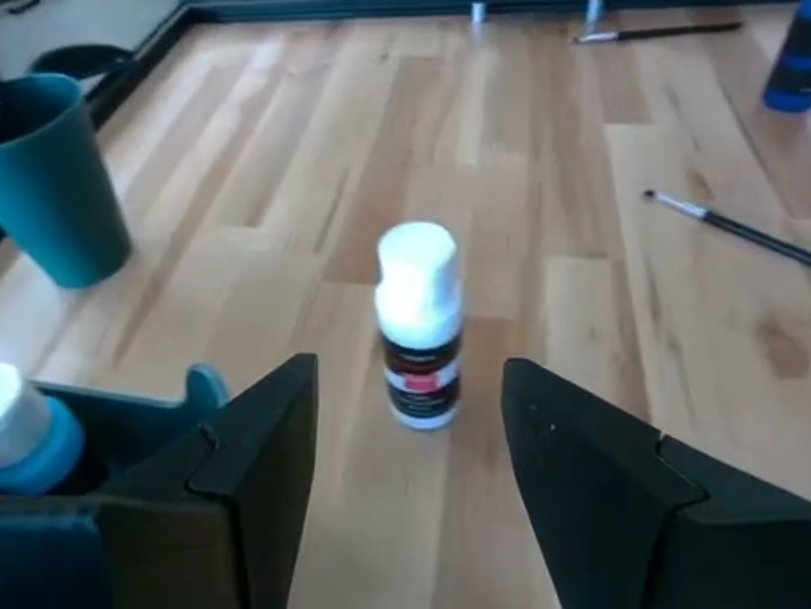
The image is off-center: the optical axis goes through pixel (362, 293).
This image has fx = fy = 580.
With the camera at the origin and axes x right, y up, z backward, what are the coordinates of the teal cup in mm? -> (-167, 61, -290)
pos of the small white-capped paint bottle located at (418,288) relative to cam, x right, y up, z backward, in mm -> (20, 1, -204)
